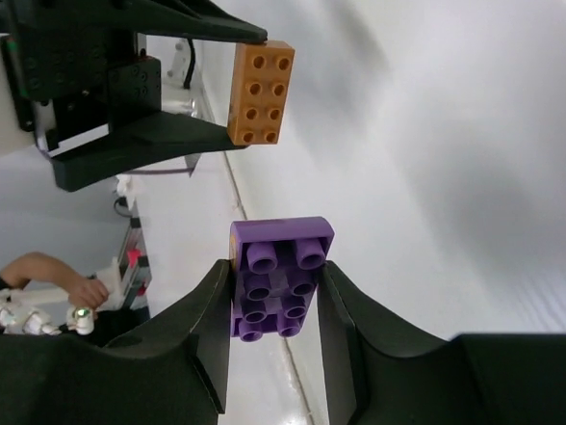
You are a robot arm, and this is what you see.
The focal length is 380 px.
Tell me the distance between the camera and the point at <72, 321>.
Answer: around 1.054 m
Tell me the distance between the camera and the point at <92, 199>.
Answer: around 1.484 m
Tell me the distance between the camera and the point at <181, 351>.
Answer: around 0.068 m
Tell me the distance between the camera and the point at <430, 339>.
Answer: around 0.074 m
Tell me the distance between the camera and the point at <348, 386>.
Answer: around 0.081 m
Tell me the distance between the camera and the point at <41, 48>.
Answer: around 0.188 m
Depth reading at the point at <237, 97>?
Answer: around 0.236 m
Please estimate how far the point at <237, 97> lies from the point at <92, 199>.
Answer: around 1.441 m
